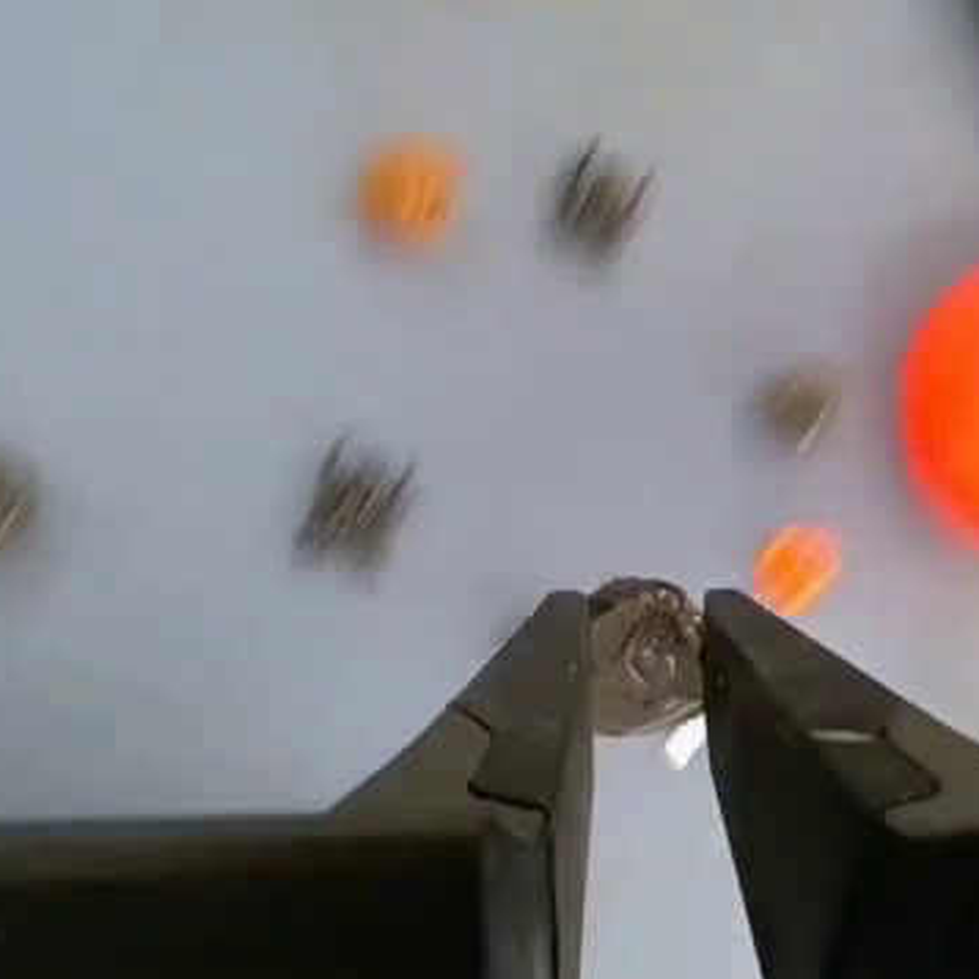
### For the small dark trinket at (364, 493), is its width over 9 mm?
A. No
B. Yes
B

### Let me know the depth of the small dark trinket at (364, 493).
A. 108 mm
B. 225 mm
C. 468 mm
B

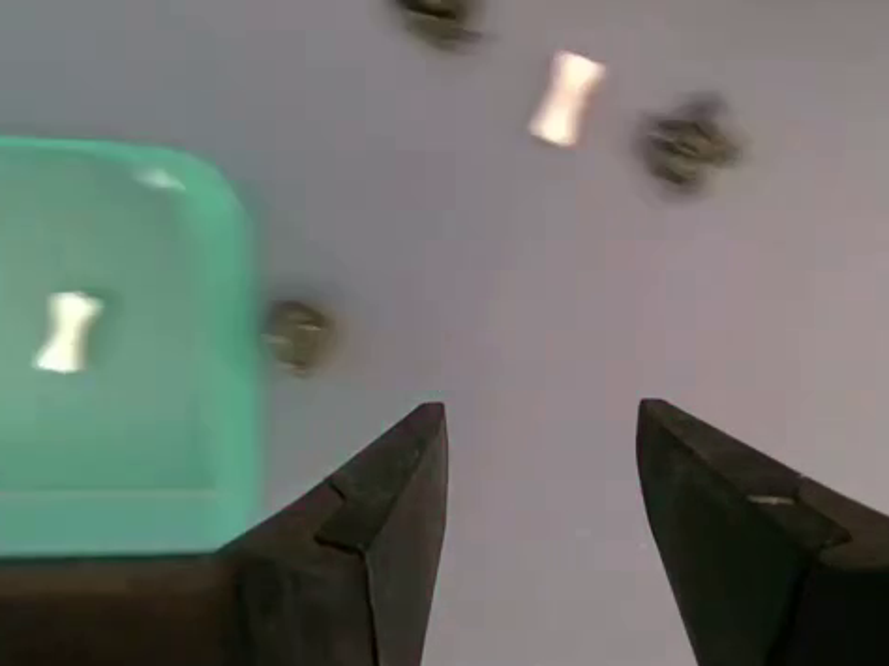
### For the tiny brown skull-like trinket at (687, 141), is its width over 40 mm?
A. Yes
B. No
B

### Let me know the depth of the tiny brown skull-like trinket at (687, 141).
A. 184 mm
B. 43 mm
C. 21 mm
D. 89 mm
A

